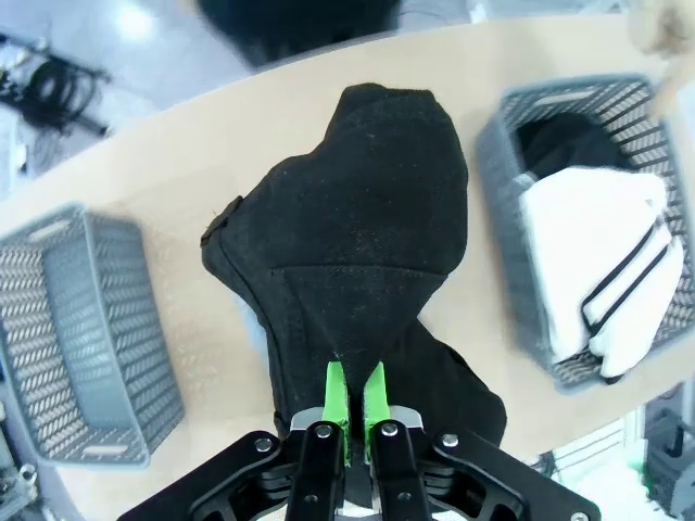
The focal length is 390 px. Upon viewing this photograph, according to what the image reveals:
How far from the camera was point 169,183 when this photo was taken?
1.548 ft

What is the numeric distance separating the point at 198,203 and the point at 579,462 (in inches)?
31.59

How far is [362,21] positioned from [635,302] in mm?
526

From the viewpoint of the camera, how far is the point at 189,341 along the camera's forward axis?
47.9cm

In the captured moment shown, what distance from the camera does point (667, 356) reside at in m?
0.446

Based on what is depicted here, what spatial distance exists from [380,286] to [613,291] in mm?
283

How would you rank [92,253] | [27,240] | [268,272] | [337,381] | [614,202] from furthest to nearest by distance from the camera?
[27,240] > [92,253] > [614,202] > [268,272] > [337,381]

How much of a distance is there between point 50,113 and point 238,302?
1.675 metres

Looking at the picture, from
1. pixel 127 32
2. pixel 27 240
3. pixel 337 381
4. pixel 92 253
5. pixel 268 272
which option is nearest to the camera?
pixel 337 381

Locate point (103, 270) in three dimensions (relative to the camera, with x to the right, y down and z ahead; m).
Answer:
(-0.264, 0.009, 0.372)

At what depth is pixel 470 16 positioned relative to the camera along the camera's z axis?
1.258 meters

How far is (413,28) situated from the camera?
4.214 feet

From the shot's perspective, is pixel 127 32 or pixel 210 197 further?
pixel 127 32

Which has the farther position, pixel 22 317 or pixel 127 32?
pixel 127 32

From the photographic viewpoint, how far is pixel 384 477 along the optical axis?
0.282ft

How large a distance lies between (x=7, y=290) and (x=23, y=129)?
1.629 meters

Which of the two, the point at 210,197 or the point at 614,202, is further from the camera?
the point at 210,197

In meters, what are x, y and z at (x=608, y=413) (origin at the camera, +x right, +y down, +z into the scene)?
(0.386, 0.221, 0.456)

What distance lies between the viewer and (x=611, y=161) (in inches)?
14.23

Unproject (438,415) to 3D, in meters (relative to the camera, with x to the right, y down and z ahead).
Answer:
(0.043, 0.072, 0.172)

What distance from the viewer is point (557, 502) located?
0.071 m

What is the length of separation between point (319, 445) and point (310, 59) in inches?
18.50

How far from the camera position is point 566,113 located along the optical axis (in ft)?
1.283
